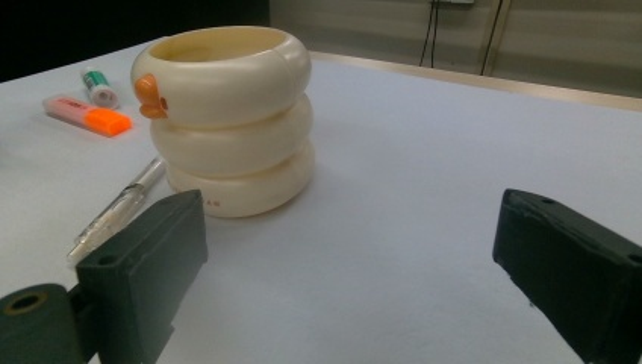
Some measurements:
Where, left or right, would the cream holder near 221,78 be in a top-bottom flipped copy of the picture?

Left

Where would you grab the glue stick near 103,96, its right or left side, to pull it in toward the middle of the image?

Right

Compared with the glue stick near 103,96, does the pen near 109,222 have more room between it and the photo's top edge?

Yes

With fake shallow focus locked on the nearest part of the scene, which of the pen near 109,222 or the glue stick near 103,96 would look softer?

The glue stick

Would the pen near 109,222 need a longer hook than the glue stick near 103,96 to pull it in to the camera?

No

